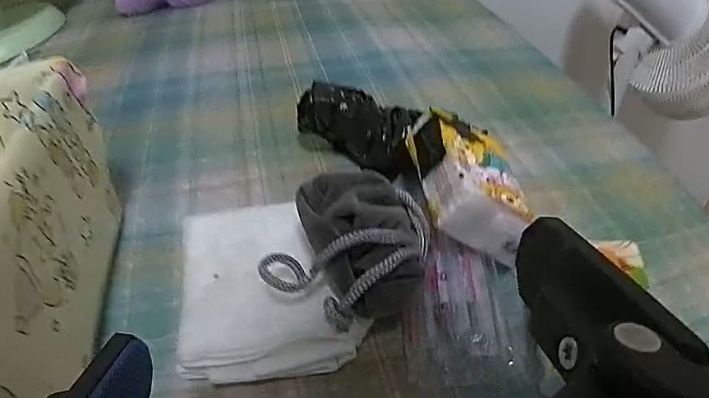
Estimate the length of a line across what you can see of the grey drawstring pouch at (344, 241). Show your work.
Actual span ≈ 5.1 cm
Endpoints: (298, 214), (418, 286)
Span in pixels = √((418 - 298)² + (286 - 214)²) = 140 px
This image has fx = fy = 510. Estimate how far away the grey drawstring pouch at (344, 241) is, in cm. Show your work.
Depth = focal length × actual span / span in pixels = 510 × 5.1 / 140 = 18.6 cm
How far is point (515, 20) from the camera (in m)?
0.754
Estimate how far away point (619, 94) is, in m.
0.688
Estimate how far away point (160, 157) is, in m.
0.304
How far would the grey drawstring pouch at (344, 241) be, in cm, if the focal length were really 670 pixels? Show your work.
Depth = focal length × actual span / span in pixels = 670 × 5.1 / 140 = 24.4 cm
